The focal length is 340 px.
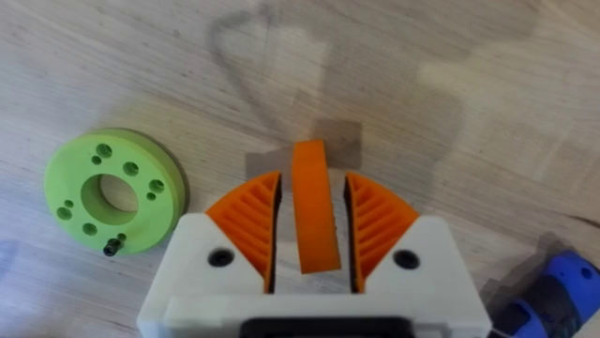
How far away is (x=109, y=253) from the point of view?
0.773ft

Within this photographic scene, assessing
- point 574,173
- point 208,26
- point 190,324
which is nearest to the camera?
point 190,324

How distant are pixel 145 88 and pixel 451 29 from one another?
0.198 meters

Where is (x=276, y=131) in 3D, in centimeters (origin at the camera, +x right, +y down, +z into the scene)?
(-1.9, -2.2, 23.5)

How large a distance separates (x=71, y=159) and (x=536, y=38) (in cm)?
30.6

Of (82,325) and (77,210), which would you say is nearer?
(77,210)

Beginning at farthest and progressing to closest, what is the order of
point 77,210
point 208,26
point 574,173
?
1. point 574,173
2. point 77,210
3. point 208,26

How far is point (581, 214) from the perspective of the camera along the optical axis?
10.46 inches

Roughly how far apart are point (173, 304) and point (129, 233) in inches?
6.54

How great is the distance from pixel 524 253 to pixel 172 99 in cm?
29.4

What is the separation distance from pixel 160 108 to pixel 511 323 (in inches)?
11.94

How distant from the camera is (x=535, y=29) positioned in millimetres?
215

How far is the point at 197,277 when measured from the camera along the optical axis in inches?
4.17

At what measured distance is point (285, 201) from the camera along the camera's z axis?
253 millimetres

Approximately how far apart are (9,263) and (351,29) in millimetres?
311

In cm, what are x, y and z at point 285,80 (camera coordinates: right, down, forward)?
(-1.2, -5.4, 22.3)

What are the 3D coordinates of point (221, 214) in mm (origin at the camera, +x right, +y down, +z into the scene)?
(-34, 21, 140)

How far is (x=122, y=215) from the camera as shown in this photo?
0.248 metres

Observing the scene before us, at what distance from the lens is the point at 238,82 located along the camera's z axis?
222mm

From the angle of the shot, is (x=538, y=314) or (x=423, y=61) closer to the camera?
(x=423, y=61)

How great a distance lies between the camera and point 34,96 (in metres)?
0.223

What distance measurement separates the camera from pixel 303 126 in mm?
234

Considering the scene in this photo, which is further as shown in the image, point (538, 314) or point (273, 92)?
point (538, 314)
